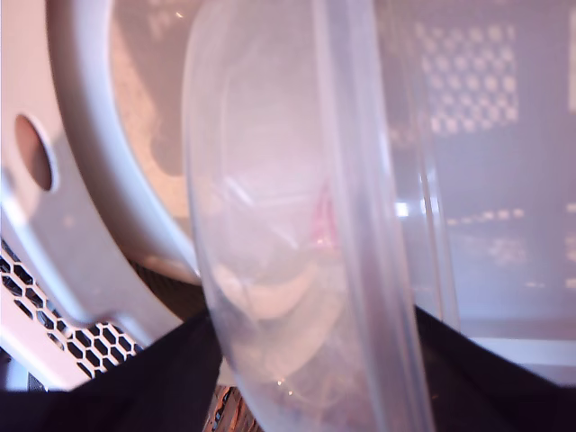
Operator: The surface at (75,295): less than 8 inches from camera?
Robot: yes
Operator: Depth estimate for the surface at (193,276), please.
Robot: approximately 153 millimetres
